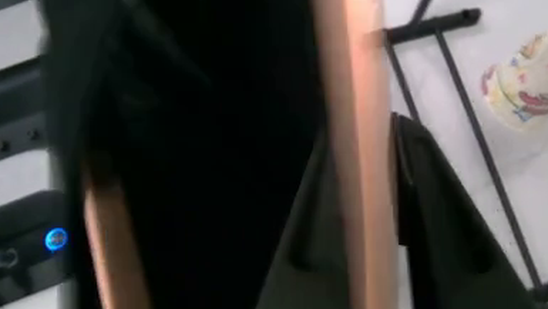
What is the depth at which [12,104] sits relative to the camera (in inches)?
15.62

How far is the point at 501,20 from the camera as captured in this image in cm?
117.8

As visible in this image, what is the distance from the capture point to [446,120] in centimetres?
112.6

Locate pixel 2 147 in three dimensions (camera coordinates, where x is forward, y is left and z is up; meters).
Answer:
(0.398, 0.216, 0.006)

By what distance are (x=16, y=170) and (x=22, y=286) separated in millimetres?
89

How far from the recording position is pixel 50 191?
1.230ft

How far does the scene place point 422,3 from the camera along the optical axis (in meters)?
1.032

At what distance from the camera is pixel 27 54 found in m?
0.382

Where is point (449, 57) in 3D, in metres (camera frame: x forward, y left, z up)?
(1.153, -0.459, 0.254)

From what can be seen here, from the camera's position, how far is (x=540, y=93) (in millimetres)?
462

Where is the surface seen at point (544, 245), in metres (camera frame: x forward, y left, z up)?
(1.040, -0.653, -0.221)

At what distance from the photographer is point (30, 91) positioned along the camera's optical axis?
0.393 m

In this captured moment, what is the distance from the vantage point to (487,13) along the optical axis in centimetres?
118.6
